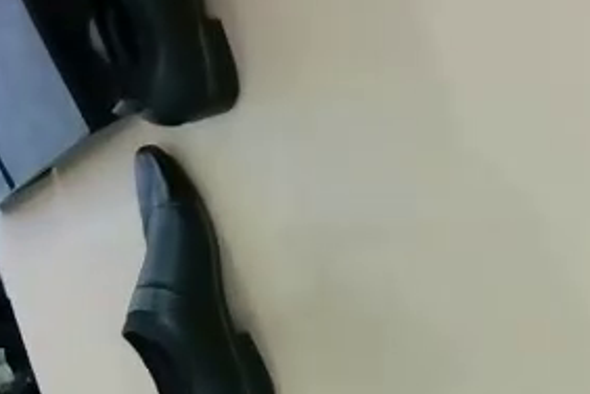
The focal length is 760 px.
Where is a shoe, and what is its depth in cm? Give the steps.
Location: (206, 365)
Edge pixels: (128, 312), (220, 277)
Span in the image = √((220 - 128)² + (312 - 277)²) = 98 px
Real span ≈ 8.8 cm
Depth = focal length · real span / span in the image = 760 · 8.8 / 98 = 68.2 cm
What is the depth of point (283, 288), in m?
0.632
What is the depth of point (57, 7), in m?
0.683
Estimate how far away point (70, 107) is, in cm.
69.3
